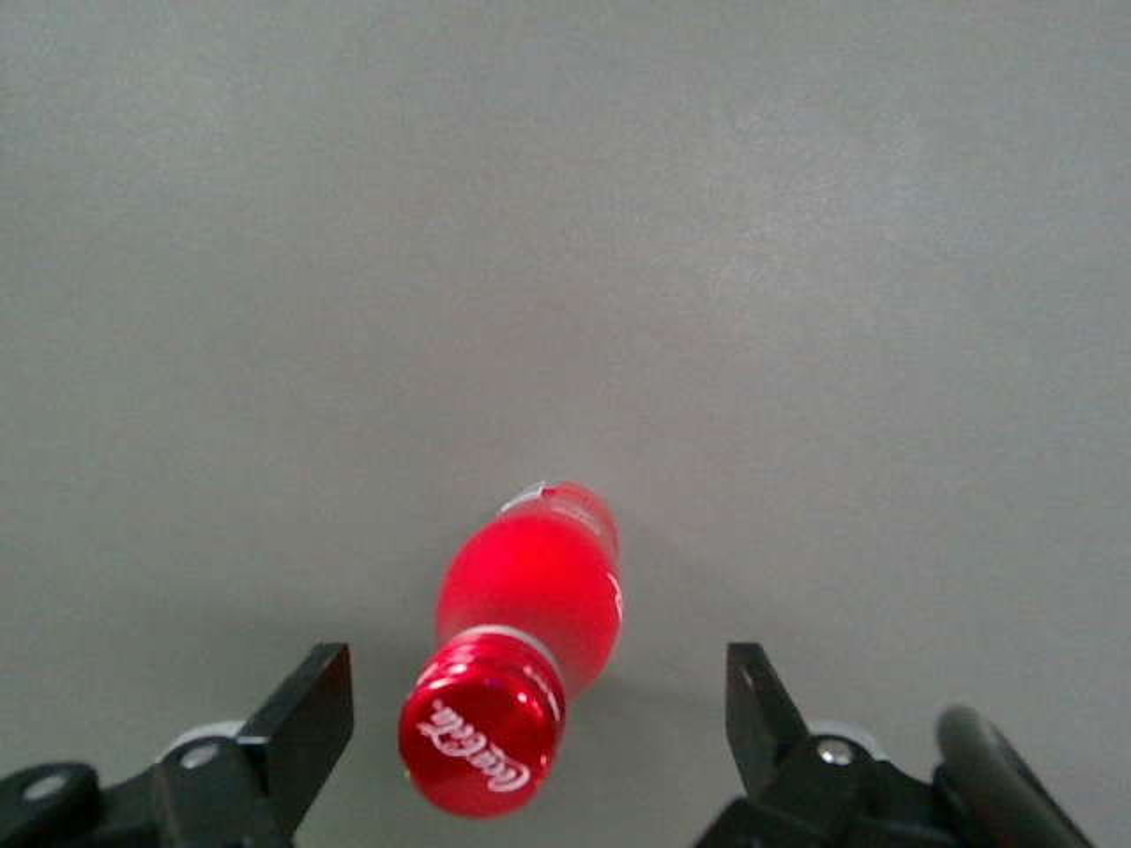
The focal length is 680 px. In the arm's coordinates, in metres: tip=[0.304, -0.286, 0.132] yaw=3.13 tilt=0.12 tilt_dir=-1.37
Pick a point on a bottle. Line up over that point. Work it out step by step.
Bottle: at (469, 698)
Spot straight below the gripper: (530, 658)
Offset right in the picture ≈ -0.004 m
Offset up in the picture ≈ 0.012 m, ignoring height (the point only appears below the landing spot because of the viewpoint)
Picture right, in the arm's axes = (cos(yaw), sin(yaw)) = (cos(3.13), sin(3.13)) = (-1.000, 0.012)
Picture up, in the arm's axes = (-sin(yaw), cos(yaw)) = (-0.012, -1.000)
Move = offset right * picture right + offset up * picture up = -0.004 * (-1.000, 0.012) + 0.012 * (-0.012, -1.000) = (0.004, -0.012) m
Target = tip + move = (0.304, -0.286) + (0.004, -0.012) = (0.308, -0.298) m
Length of the move = sqrt(0.004^2 + (-0.012)^2) = 0.013 m
Already lined up (within 0.02 m)? 0.013 < 0.02, so yes
